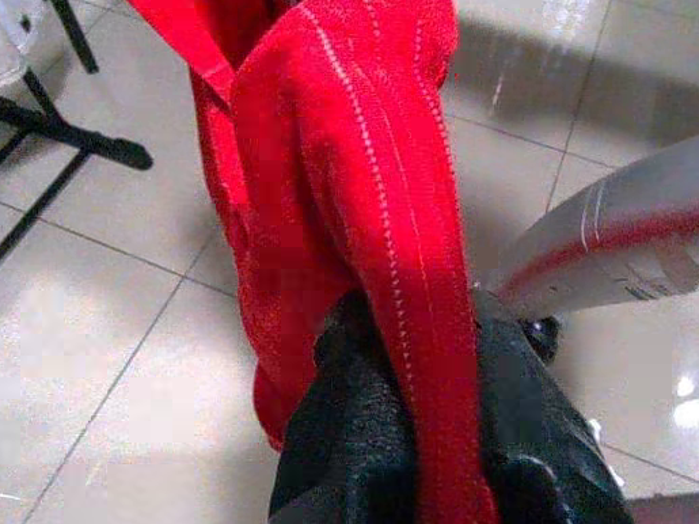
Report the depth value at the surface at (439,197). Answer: Estimated at 63 mm.
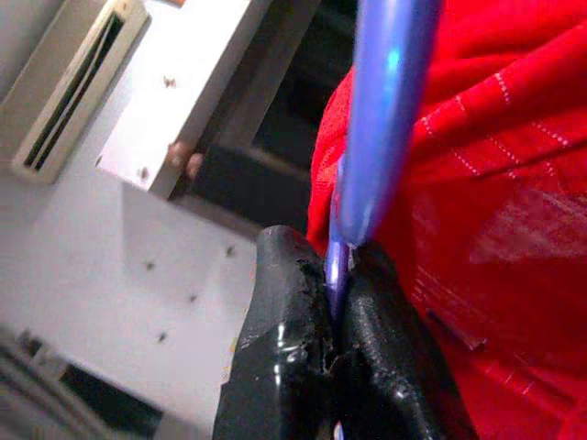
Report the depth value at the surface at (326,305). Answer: Estimated at 68 mm.
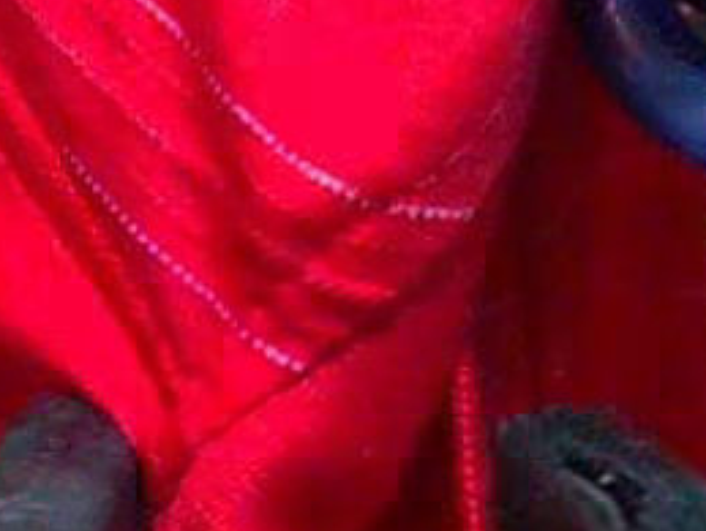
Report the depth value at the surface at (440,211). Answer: Estimated at 89 mm.
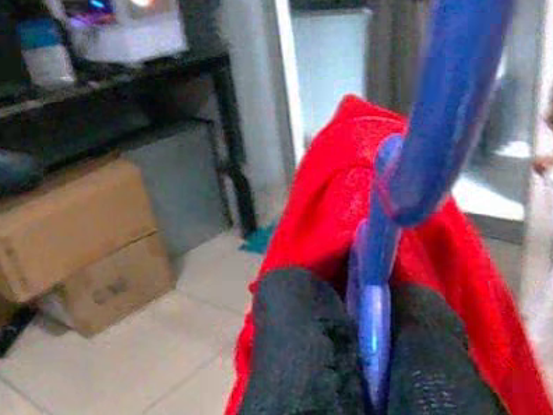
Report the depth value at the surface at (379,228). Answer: Estimated at 69 mm.
